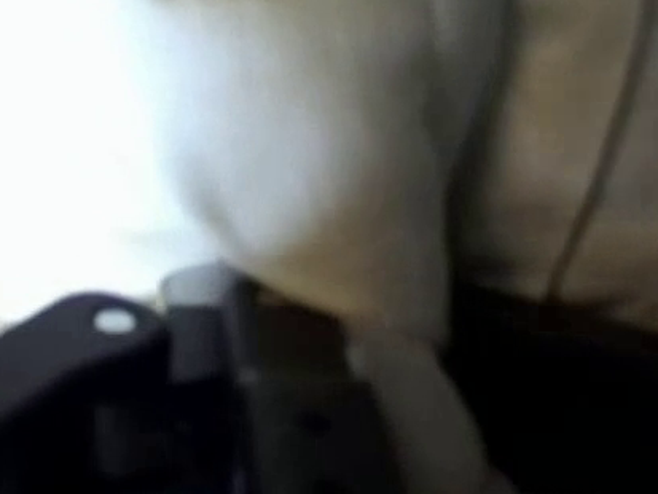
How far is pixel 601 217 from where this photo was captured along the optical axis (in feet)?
0.425

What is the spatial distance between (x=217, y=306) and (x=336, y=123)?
23 millimetres

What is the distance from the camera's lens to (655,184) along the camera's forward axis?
0.129 meters

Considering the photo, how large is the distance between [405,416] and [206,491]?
0.021 metres

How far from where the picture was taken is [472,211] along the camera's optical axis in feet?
0.433

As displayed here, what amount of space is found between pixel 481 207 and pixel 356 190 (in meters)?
0.015

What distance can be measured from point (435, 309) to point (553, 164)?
19 mm

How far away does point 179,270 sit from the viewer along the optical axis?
0.447ft

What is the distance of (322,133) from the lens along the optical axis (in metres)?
0.124

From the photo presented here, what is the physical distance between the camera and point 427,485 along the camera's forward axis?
0.112 metres

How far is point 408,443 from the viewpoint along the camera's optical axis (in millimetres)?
116

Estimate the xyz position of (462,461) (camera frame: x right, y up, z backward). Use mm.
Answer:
(12, -20, -117)

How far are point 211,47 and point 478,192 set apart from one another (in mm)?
32

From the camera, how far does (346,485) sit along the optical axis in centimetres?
9.4

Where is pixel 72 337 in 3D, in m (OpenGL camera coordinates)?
(-0.025, -0.009, -0.115)

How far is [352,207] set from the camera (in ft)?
0.413

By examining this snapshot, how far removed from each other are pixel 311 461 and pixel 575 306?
0.048 m

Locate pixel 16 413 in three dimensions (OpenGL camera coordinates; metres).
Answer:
(-0.028, -0.015, -0.103)
